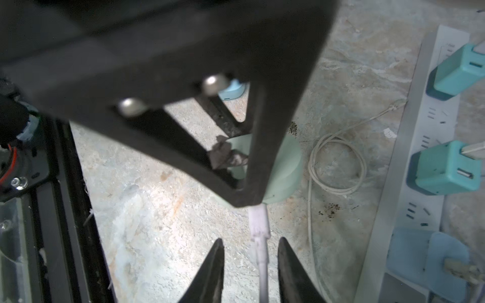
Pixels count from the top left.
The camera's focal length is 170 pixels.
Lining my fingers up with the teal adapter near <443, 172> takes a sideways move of 17.6cm right.
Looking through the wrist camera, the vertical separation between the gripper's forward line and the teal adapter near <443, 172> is 0.3cm up.
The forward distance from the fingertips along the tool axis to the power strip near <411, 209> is 7.4cm.
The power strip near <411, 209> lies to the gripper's right.
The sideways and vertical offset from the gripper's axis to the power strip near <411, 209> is 17.4cm right and 4.7cm down.
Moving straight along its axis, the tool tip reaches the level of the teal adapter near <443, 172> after 6.7cm.
